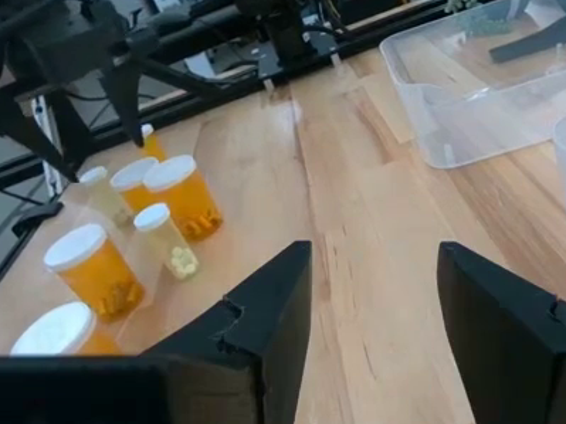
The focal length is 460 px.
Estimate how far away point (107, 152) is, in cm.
70.1
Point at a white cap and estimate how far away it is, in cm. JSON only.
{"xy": [80, 243], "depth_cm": 33.4}
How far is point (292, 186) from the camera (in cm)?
43.8
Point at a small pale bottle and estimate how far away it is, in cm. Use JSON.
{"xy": [165, 241], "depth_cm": 34.9}
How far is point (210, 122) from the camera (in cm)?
66.7
